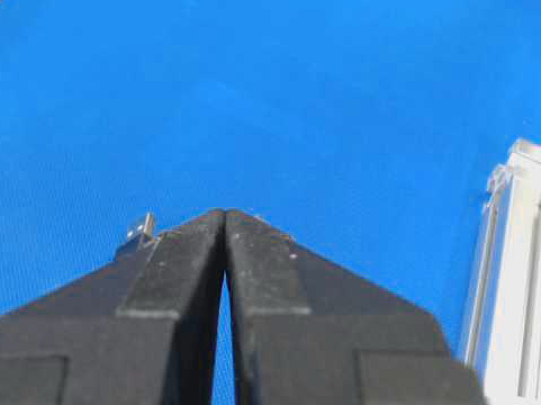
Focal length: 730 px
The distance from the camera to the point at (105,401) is 7.8 cm.
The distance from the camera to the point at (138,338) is 8.6 cm.
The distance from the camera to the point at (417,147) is 35.9 cm.
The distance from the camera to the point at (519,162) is 33.4 cm.
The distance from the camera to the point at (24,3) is 36.2 cm.
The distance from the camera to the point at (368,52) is 40.4 cm.
